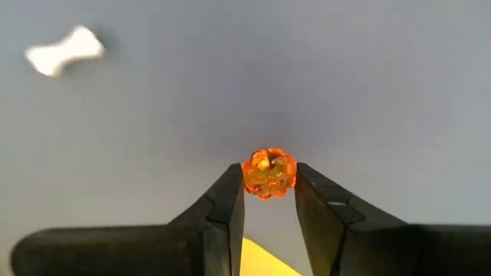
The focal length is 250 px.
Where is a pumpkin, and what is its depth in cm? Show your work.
Pixel: (268, 172)
Edges: (267, 149), (271, 197)
Span in pixels = √((271 - 267)² + (197 - 149)²) = 48 px
Physical span ≈ 2.0 cm
Distance from the camera = focal length × physical span / span in pixels = 250 × 2.0 / 48 = 10.4 cm
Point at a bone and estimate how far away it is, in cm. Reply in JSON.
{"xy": [64, 52], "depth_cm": 9.1}
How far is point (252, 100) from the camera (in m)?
0.10
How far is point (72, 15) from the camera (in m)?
0.09
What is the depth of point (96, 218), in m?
0.13
